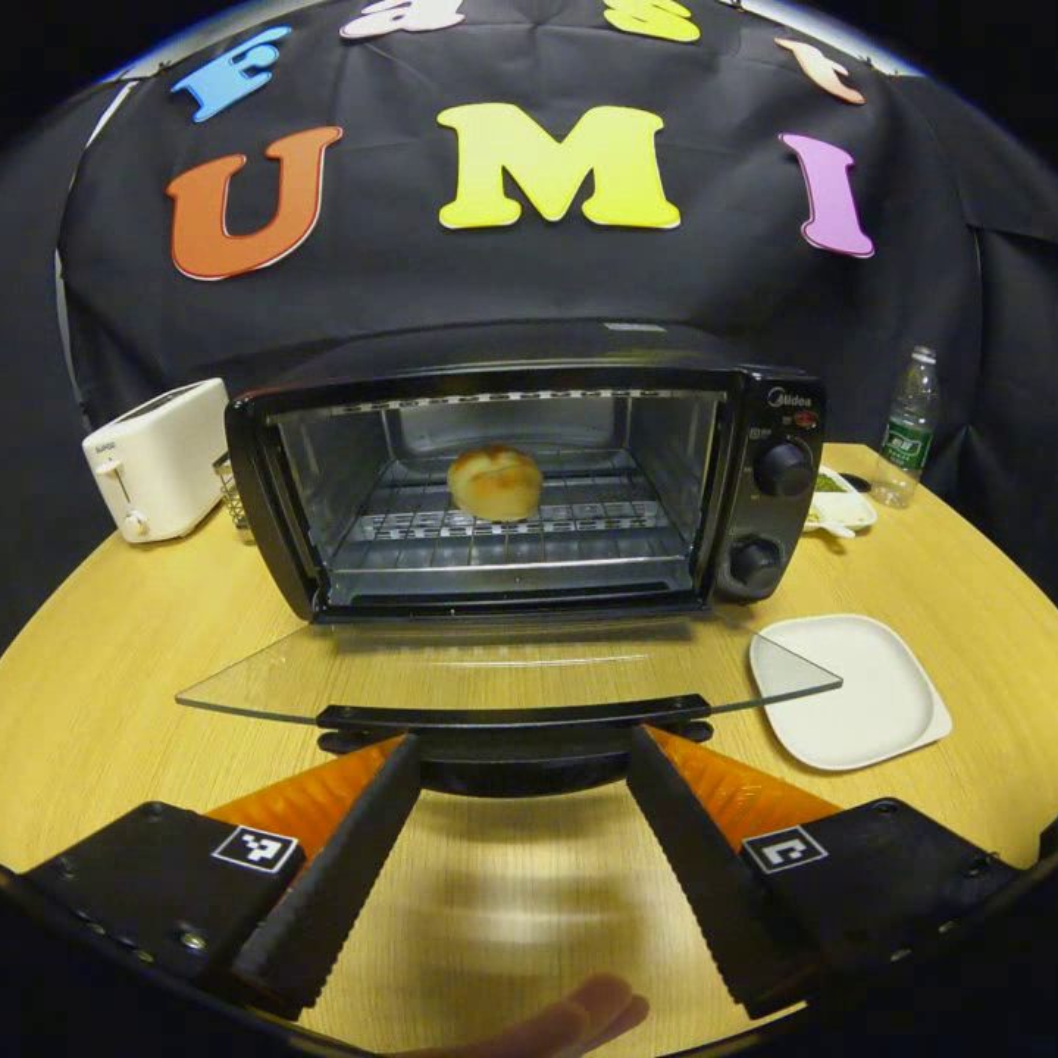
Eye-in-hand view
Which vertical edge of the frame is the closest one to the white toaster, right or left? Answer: left
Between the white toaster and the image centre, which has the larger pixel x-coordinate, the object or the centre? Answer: the centre
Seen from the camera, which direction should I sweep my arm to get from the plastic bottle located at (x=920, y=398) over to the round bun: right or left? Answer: left
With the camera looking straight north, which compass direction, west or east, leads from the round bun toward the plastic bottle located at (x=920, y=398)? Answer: east
